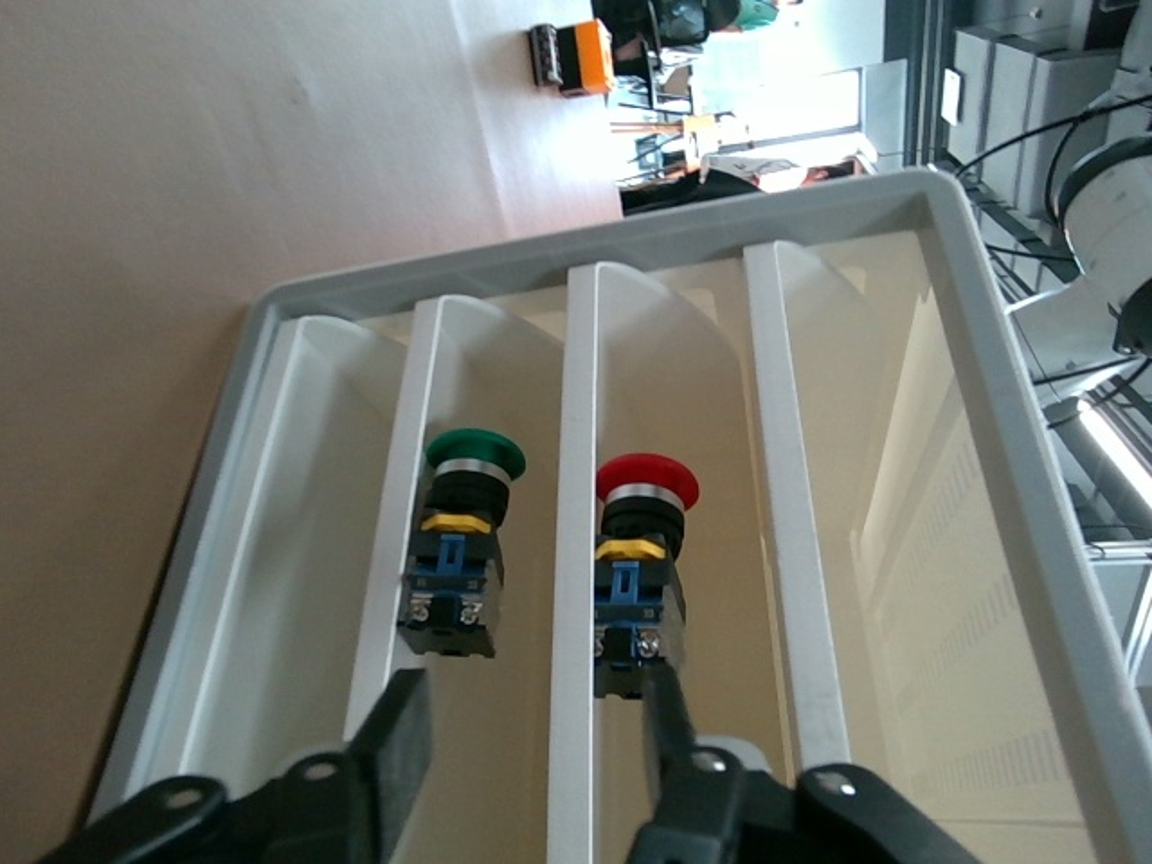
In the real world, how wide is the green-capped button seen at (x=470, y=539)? 3.0 cm.
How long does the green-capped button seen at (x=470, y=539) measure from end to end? 8.0 cm.
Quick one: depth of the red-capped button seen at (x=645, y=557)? 22.0 cm.
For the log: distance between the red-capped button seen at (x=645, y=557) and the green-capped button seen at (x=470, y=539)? 6.0 cm.
